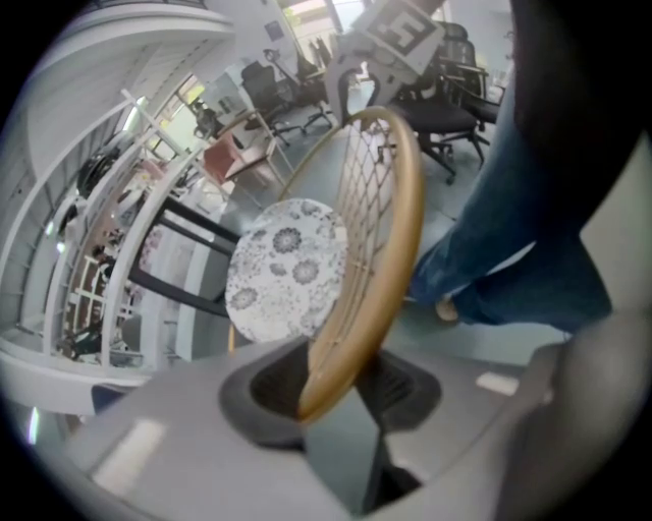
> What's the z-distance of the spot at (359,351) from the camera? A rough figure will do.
That's 3 inches.
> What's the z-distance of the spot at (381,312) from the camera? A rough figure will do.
That's 3 inches.
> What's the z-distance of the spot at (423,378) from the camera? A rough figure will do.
That's 2 inches.
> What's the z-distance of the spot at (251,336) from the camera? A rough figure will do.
That's 13 inches.
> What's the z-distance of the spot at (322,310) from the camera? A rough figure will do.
That's 13 inches.
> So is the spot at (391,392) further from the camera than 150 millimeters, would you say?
no
